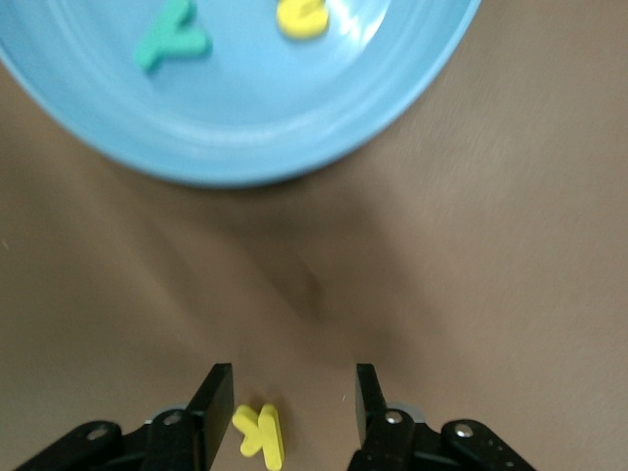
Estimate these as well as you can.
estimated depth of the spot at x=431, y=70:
13.0 centimeters
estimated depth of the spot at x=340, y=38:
15.0 centimeters
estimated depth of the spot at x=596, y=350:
17.5 centimeters
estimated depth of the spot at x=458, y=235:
16.9 centimeters
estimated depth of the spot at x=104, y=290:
19.1 centimeters
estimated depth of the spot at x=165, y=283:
18.7 centimeters
